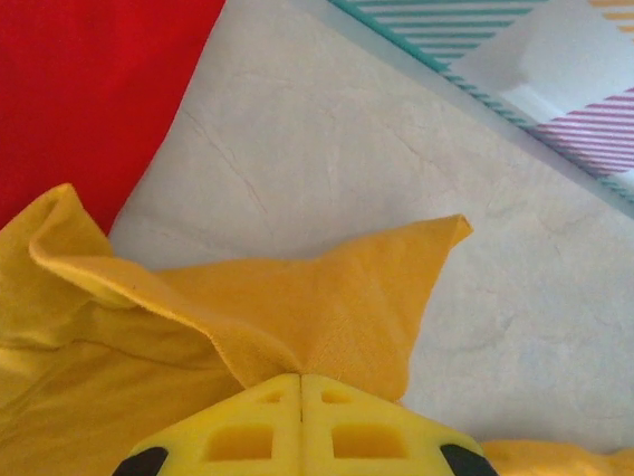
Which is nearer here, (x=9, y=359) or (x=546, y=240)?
(x=9, y=359)

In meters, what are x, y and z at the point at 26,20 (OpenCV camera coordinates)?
(-0.099, -0.074, 0.142)

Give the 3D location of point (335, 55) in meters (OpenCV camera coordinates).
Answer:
(0.010, -0.104, 0.249)

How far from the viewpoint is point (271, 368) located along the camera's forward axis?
11.7 cm

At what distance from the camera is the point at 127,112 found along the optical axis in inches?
6.29

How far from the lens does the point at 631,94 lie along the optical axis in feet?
0.91

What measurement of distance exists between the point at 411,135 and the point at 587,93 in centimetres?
12.2

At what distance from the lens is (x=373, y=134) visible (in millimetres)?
255

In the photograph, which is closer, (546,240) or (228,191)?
(228,191)

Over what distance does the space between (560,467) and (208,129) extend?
0.880 ft

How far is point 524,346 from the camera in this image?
0.29 m

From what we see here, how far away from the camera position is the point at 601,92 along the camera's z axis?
28.1 cm

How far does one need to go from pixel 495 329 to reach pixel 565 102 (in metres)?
0.16

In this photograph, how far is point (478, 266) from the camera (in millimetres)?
281

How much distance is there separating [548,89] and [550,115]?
2.8 cm

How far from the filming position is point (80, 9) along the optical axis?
0.490ft

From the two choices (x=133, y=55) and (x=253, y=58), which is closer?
(x=133, y=55)
